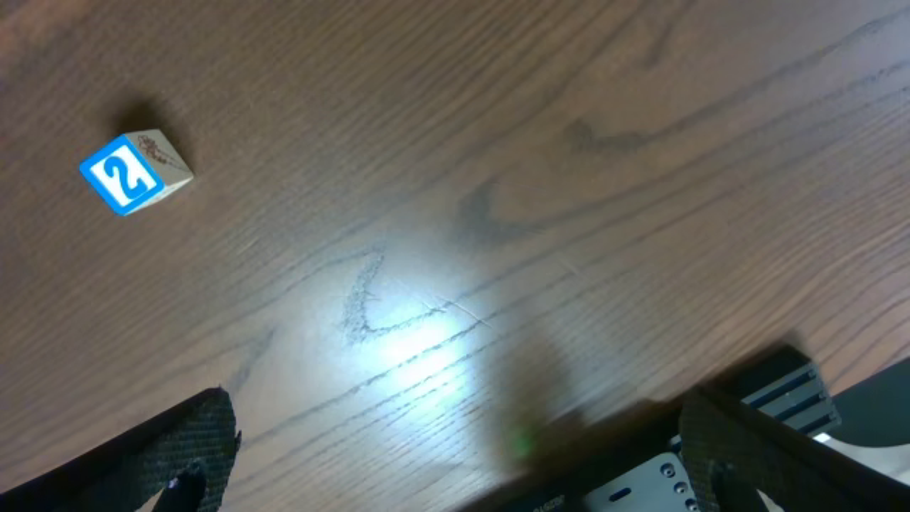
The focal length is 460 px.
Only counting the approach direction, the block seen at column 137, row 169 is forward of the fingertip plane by 14 cm.
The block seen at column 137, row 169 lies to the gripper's left.
